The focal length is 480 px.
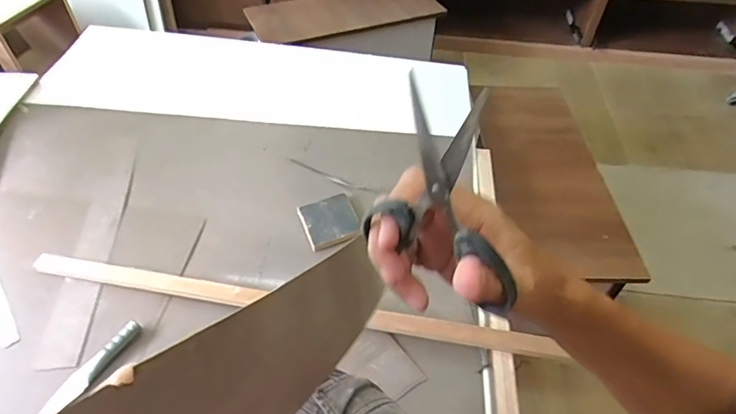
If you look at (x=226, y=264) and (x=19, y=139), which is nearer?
(x=226, y=264)

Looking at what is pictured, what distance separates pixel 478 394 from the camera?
0.836 meters

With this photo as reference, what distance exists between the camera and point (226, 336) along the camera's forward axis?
22.2cm

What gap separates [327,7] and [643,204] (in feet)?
4.291

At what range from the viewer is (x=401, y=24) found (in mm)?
1801

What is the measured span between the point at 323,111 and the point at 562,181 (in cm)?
78.4

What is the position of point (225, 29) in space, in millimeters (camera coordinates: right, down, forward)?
(-677, -842, 2257)

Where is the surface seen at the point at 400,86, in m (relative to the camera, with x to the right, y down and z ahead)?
(0.104, -0.381, 1.508)

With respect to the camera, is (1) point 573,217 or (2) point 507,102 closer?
(1) point 573,217

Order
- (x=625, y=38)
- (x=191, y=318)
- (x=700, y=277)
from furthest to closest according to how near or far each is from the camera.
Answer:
(x=625, y=38)
(x=700, y=277)
(x=191, y=318)

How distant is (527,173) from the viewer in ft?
4.121

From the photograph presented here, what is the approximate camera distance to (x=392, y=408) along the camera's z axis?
21.16 inches

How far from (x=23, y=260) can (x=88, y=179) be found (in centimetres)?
24.4

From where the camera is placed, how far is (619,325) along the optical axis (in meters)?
0.324

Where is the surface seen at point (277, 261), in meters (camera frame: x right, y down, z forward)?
(-0.197, 0.119, 1.040)

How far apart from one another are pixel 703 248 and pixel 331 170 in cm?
124.3

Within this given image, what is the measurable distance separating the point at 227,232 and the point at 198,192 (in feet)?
0.458

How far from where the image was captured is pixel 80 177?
3.829 ft

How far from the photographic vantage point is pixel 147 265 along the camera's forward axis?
1005 mm

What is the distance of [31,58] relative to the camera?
2293 mm

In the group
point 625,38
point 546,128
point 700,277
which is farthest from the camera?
point 625,38

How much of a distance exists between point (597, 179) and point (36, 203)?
139.5cm

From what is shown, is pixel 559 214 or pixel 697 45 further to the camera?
pixel 697 45
